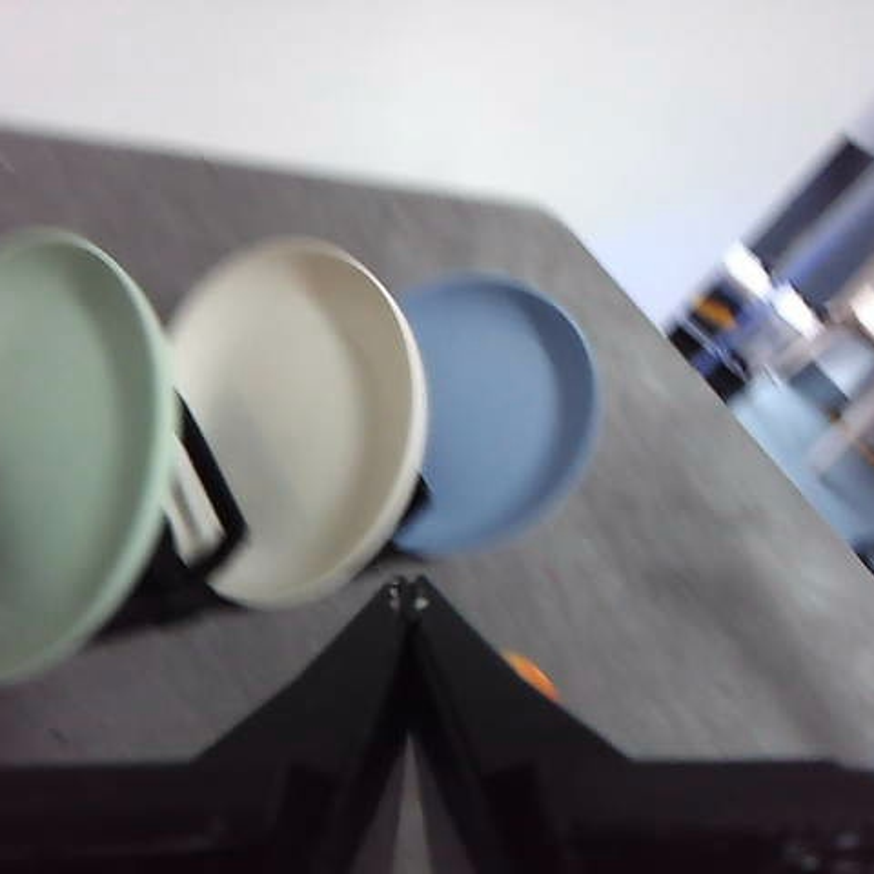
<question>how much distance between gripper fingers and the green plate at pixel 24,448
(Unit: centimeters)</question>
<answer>32.3</answer>
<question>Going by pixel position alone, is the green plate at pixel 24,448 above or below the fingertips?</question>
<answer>above</answer>
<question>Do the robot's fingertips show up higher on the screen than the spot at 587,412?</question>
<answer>no</answer>
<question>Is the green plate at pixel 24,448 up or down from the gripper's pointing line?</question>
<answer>down</answer>
